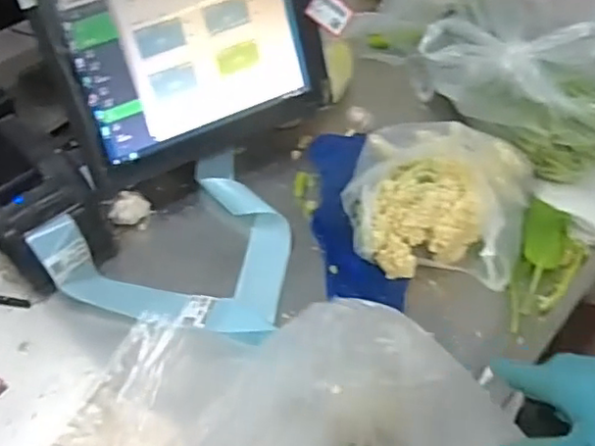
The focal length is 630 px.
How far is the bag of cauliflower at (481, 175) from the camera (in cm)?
86.9
